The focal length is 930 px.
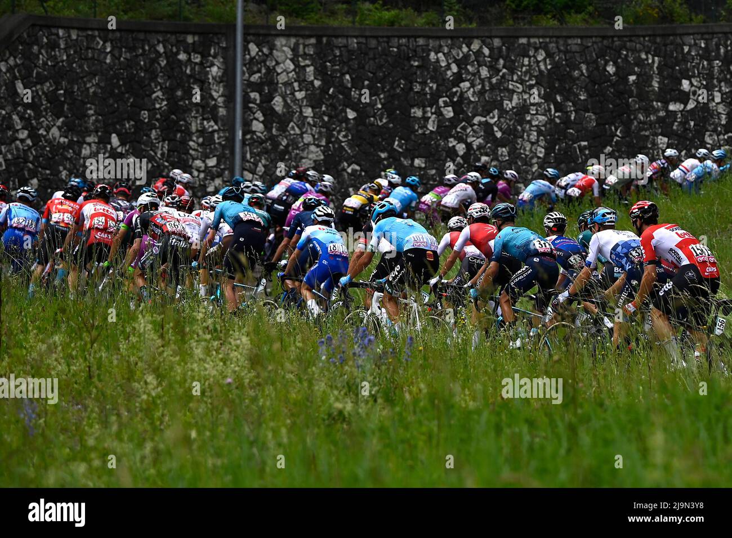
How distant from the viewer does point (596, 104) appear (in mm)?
27922

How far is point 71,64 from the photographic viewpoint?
2530 centimetres

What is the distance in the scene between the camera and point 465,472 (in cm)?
494

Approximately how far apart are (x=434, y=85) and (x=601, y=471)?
2329 cm

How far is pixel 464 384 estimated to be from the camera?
7.29 m

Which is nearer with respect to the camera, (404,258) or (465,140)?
(404,258)

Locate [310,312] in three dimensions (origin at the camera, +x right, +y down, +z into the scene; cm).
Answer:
(-62, 49, 1047)

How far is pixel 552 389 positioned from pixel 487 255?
20.2 feet

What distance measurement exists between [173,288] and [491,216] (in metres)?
5.54

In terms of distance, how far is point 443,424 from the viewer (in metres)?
6.03

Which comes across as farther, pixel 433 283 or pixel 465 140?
pixel 465 140

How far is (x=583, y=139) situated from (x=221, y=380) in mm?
22615

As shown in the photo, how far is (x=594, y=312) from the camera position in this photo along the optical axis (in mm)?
11172

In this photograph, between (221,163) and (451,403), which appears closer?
(451,403)

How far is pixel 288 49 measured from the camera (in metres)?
26.9

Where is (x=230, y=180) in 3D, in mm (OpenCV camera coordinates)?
(-3872, -2525, 26469)

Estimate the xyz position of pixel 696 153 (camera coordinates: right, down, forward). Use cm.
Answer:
(898, -314, 2522)

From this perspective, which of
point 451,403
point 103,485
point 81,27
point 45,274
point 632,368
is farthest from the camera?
point 81,27

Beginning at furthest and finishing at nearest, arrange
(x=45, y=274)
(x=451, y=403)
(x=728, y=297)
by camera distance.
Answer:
(x=728, y=297)
(x=45, y=274)
(x=451, y=403)

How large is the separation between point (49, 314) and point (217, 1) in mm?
20783

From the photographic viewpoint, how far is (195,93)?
26328 millimetres

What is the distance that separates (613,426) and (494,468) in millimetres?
942

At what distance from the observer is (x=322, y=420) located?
249 inches
